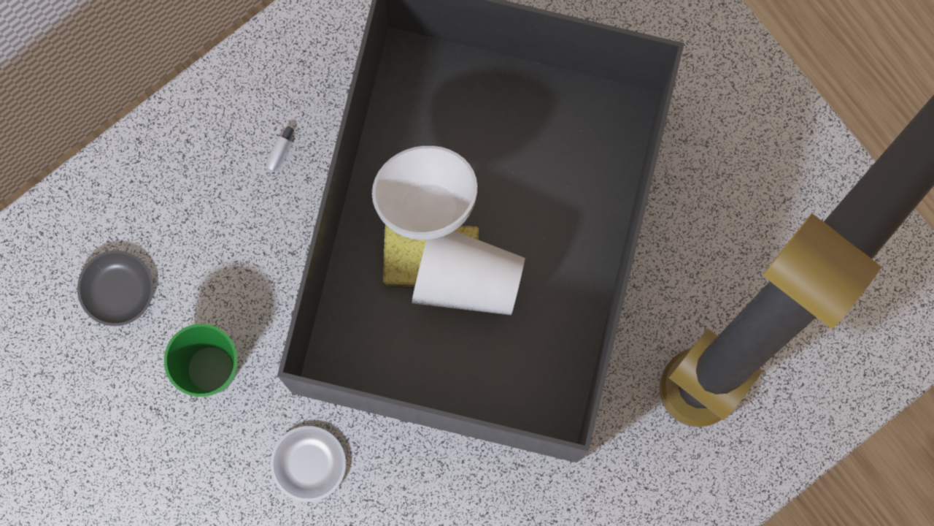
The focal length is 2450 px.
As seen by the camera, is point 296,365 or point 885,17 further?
point 885,17

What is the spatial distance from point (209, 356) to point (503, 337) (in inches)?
11.91

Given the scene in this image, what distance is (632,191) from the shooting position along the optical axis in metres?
2.536

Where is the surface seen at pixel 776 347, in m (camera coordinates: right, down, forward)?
(0.261, 0.071, 2.060)

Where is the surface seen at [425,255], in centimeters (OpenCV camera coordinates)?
(-4.1, -0.8, 241.2)

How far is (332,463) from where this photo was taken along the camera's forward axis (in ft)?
8.189

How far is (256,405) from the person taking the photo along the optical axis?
2508 millimetres

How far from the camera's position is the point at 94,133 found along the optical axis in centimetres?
346.3

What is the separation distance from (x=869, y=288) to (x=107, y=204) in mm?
793

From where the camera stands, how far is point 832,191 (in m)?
2.540

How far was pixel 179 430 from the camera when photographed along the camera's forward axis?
98.58 inches

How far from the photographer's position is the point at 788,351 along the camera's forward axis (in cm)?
251.8

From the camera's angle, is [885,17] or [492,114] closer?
[492,114]

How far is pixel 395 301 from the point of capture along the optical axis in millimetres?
2519

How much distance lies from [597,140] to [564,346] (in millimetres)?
218

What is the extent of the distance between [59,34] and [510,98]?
690 millimetres

